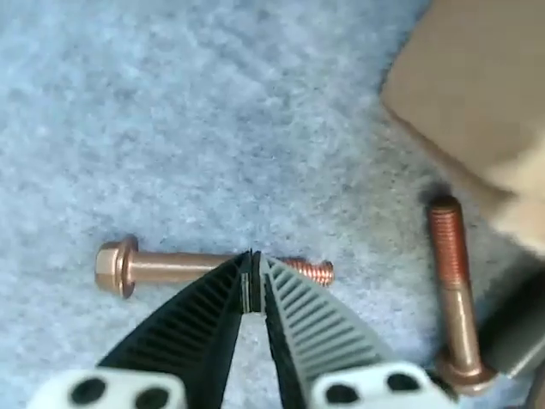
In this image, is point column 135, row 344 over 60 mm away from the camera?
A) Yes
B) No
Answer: A) Yes
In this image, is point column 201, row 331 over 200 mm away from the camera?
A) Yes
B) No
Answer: B) No
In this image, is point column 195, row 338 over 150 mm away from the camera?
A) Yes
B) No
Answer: B) No
